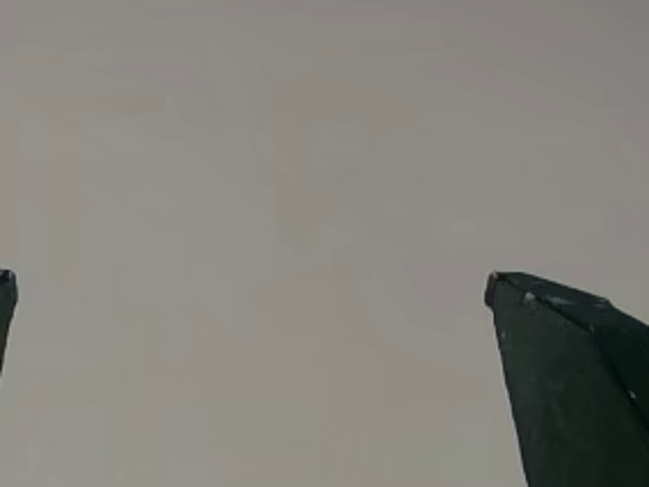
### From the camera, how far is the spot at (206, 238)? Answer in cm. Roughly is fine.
33 centimetres

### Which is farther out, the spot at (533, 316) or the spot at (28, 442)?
the spot at (28, 442)

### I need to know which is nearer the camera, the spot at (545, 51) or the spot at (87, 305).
the spot at (87, 305)

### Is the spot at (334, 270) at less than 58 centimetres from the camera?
yes

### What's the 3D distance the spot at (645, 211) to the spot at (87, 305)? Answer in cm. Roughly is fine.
22 centimetres

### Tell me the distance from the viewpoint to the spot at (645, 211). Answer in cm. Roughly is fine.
37 centimetres

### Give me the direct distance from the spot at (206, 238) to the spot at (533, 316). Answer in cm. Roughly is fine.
23 centimetres

